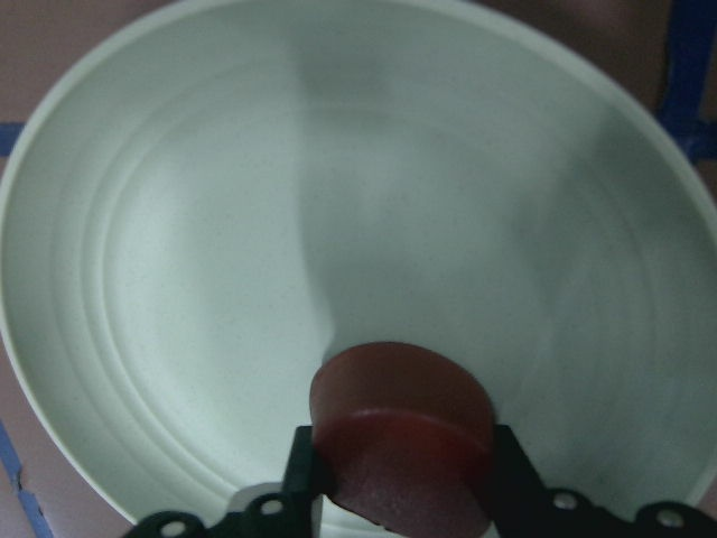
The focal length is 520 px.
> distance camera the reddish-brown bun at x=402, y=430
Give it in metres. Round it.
0.13 m
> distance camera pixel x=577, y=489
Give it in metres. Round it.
0.16 m
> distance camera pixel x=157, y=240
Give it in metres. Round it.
0.16 m
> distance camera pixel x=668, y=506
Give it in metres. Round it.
0.11 m
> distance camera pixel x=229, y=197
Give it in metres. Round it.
0.15 m
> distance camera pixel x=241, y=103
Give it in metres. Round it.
0.13 m
